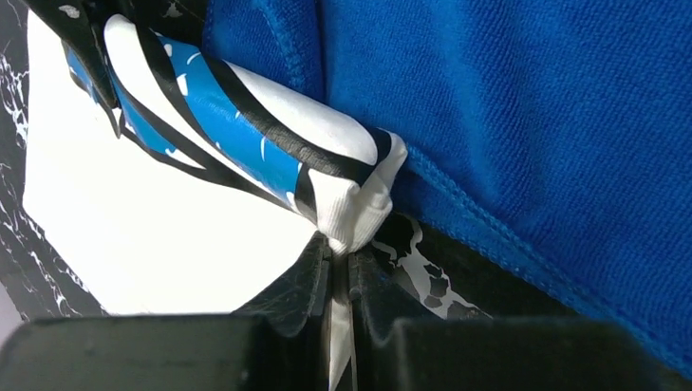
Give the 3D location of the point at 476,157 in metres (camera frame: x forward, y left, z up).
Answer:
(0.112, -0.036, 0.011)

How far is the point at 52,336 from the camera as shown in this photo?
1.29 inches

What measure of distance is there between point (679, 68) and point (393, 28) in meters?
0.070

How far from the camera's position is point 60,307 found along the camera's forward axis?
1.253 feet

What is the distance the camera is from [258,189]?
14.5 centimetres

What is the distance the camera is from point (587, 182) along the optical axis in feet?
0.322

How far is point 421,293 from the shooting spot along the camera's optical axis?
14.7 centimetres

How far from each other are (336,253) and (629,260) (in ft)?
0.249

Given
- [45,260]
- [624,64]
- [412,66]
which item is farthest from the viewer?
[45,260]

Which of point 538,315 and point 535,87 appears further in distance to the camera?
point 538,315

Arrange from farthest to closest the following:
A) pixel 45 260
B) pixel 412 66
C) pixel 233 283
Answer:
pixel 45 260, pixel 233 283, pixel 412 66

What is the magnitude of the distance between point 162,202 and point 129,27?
11.9 cm

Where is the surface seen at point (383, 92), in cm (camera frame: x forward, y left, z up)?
(12.6, -1.1, 3.2)

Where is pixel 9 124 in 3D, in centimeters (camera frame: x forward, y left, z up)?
(37.7, 31.2, 6.6)

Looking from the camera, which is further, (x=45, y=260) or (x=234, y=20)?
(x=45, y=260)

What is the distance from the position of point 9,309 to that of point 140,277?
0.400 metres

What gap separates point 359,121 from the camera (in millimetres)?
134

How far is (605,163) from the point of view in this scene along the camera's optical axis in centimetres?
9.5

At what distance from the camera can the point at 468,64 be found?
0.109 m

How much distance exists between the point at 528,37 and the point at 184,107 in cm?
10.2

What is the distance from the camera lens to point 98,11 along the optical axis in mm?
132

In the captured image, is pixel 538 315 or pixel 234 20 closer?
pixel 538 315
